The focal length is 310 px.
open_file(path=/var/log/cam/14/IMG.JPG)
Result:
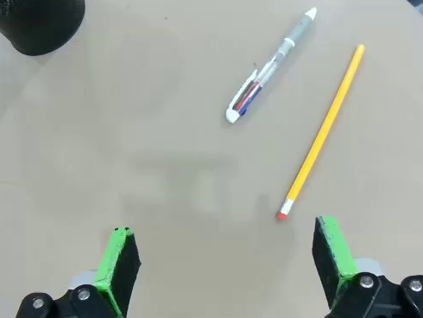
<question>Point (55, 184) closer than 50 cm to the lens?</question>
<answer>Yes</answer>
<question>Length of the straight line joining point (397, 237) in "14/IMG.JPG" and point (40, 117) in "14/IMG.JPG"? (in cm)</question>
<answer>34.6</answer>
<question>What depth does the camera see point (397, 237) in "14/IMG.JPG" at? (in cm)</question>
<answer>26.5</answer>
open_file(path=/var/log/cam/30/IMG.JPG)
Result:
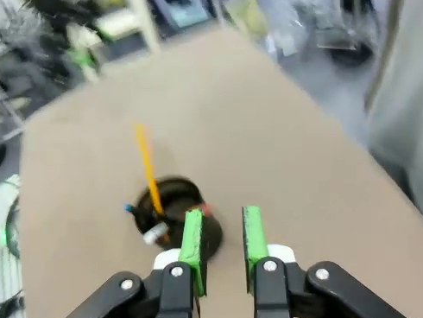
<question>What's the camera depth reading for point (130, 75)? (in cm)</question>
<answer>70.3</answer>
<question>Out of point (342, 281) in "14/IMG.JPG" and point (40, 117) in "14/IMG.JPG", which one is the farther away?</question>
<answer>point (40, 117) in "14/IMG.JPG"</answer>
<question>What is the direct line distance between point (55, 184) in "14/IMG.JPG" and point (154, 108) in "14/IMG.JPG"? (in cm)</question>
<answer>10.2</answer>
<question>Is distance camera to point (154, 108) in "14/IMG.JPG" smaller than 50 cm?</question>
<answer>Yes</answer>
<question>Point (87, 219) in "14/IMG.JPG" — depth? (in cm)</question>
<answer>23.4</answer>
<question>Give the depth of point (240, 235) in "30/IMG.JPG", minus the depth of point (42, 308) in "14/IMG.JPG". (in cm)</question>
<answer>32.3</answer>
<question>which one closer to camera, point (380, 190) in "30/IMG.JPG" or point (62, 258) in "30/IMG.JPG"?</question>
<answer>point (380, 190) in "30/IMG.JPG"</answer>
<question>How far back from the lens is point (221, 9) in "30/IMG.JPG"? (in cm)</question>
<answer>183.9</answer>
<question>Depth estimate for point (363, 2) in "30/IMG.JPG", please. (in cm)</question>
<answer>178.4</answer>
